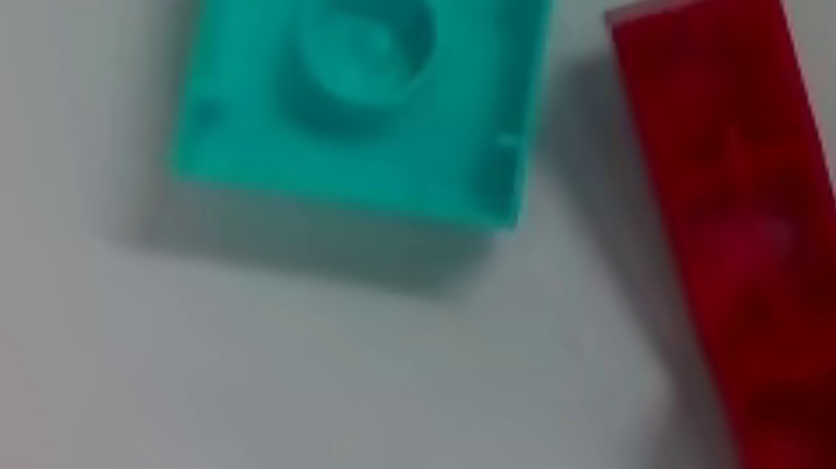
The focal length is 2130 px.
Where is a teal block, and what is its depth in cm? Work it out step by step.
Location: (376, 12)
Opposite edges: (203, 5), (541, 59)
Size in the image = √((541 − 203)² + (59 − 5)²) = 342 px
Physical size ≈ 3.1 cm
Depth = focal length × physical size / size in the image = 2130 × 3.1 / 342 = 19.3 cm
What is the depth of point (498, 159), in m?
0.190
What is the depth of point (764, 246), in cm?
19.1
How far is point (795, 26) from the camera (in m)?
0.201
